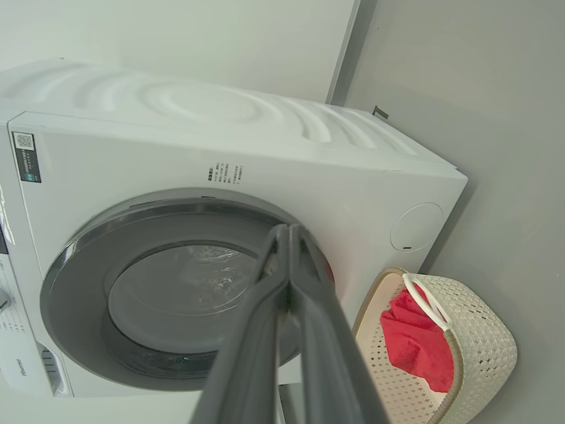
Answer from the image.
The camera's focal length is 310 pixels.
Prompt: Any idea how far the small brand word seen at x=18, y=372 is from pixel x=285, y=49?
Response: 94.3 cm

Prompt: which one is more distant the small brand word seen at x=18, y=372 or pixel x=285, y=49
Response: Pixel x=285, y=49

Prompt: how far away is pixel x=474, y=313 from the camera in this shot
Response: 43.1 cm

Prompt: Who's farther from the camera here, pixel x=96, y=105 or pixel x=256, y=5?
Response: Pixel x=256, y=5

